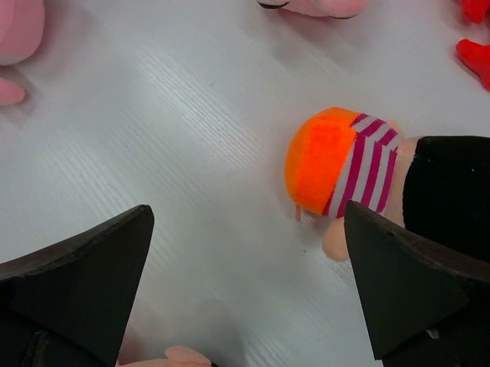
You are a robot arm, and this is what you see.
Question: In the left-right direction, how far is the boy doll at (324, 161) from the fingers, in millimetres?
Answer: right: 47mm

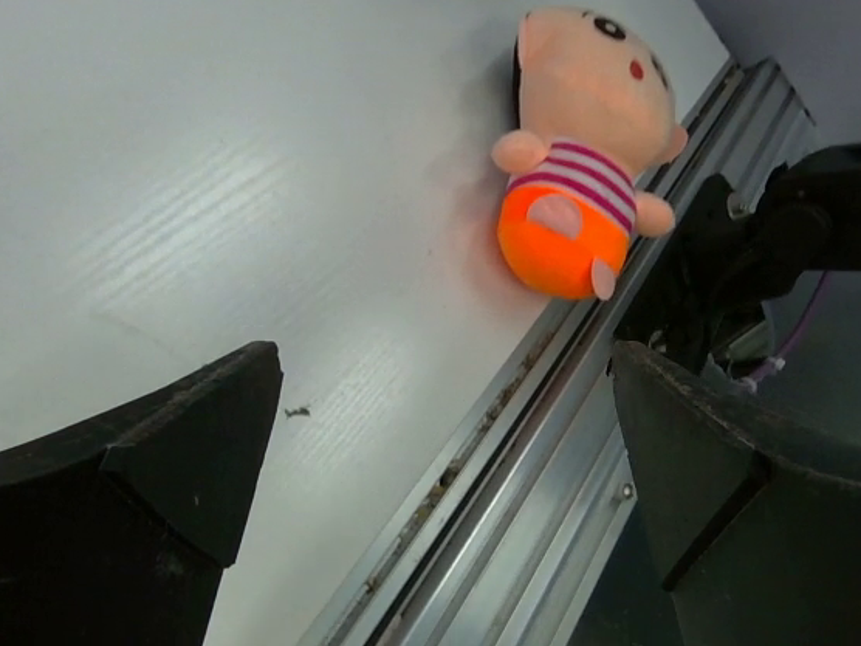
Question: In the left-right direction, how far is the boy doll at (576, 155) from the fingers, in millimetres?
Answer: right: 66mm

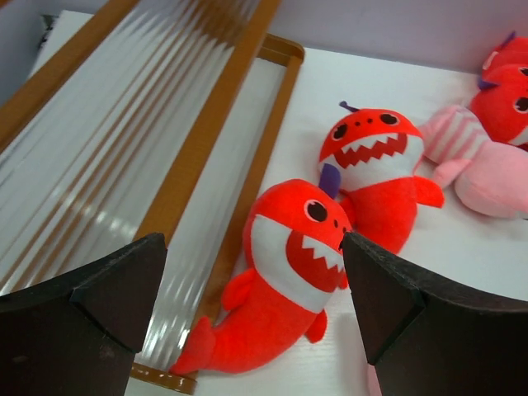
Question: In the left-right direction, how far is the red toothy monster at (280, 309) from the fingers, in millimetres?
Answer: right: 19mm

